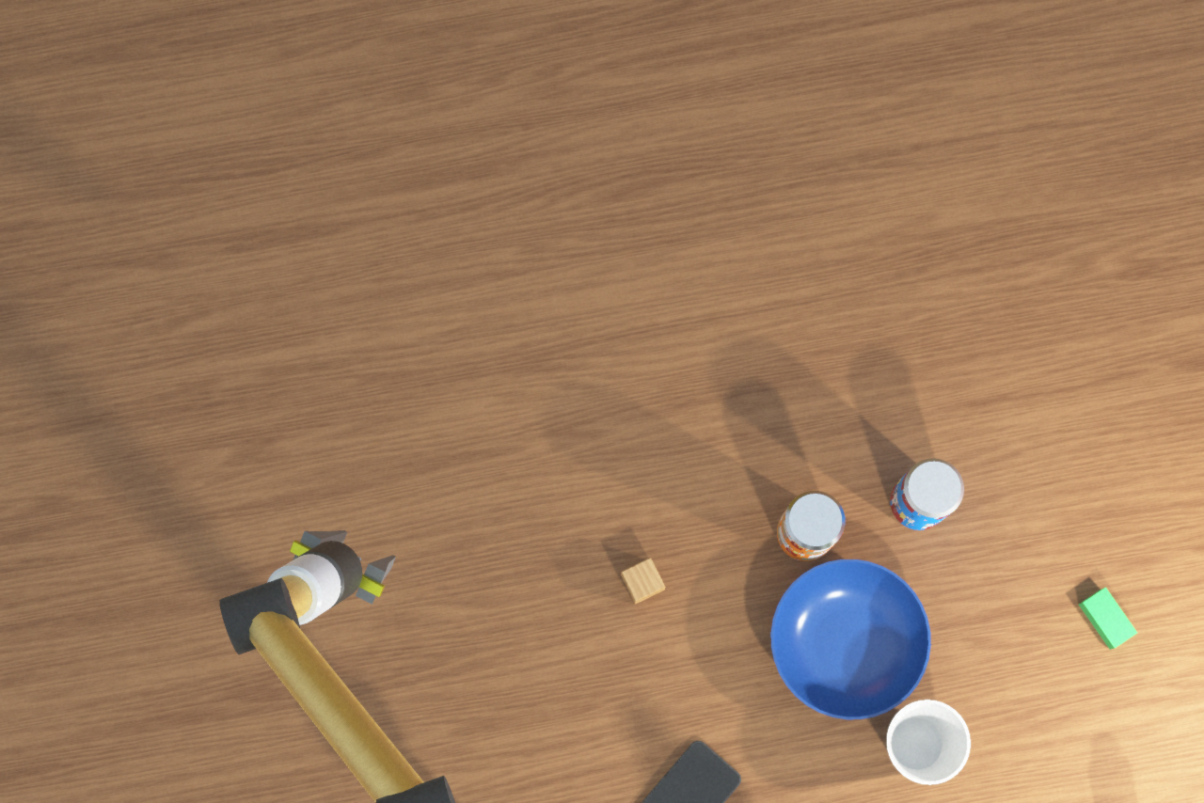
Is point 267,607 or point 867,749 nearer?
point 267,607

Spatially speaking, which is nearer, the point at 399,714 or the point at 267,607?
the point at 267,607

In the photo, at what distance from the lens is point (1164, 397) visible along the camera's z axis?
2.44m

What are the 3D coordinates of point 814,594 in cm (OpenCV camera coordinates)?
(24.2, 22.0, 238.1)

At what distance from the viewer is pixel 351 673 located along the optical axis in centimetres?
238.0

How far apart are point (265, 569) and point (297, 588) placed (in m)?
0.53

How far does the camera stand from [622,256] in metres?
2.47

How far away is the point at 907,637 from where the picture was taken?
2369mm

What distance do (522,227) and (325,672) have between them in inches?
33.52

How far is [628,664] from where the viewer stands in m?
2.38

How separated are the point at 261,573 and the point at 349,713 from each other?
28.06 inches

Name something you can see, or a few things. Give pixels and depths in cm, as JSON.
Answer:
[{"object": "can", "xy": [811, 526], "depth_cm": 228.7}, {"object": "cup", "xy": [928, 742], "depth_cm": 236.2}]

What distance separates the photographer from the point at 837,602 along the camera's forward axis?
7.839 feet

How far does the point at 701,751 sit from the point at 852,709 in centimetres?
17.7

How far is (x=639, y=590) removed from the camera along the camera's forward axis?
235.9cm

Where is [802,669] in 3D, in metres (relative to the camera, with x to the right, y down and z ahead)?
(0.228, 0.303, 2.369)

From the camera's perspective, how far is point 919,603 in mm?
2343

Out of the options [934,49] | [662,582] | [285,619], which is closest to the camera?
[285,619]
